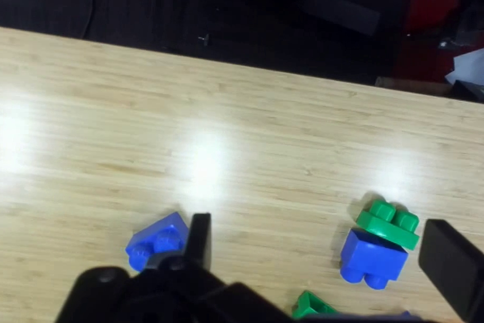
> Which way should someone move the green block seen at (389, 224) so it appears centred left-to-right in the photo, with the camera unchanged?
Left.
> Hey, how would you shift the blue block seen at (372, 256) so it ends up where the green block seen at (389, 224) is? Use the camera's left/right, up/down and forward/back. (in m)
Right: 0.015 metres, up: 0.039 metres and back: 0.011 metres.
